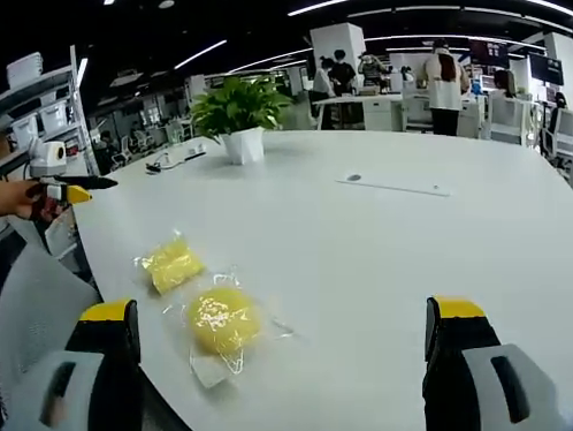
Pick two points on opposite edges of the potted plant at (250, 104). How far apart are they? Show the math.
True span ~ 29.8 cm
Endpoints: (217, 141), (272, 81)
Apparent span = sqrt((272 - 217)**2 + (141 - 81)**2) = 81 px
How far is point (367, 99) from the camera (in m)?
2.852
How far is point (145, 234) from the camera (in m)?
0.516
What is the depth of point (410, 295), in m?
0.254
